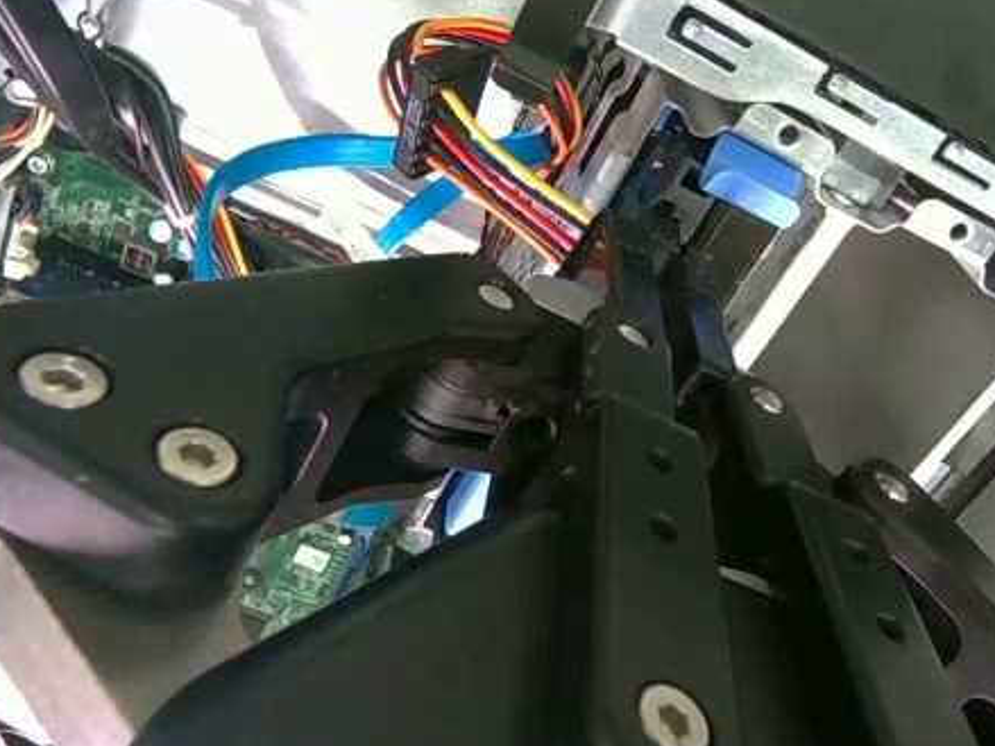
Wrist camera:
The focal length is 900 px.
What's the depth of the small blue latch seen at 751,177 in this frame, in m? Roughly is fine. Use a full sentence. The depth of the small blue latch seen at 751,177 is 0.15 m.
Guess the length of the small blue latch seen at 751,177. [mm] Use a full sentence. End to end, the small blue latch seen at 751,177 spans about 16 mm.
